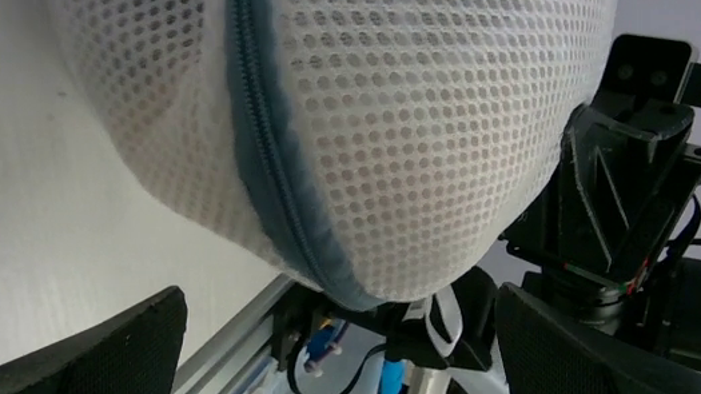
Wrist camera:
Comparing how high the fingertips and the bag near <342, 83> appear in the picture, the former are lower.
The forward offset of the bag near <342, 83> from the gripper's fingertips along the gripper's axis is 1.0 centimeters.
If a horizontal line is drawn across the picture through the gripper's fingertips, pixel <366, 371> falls below it.
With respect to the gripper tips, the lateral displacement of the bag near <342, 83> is 0.2 centimeters to the right.
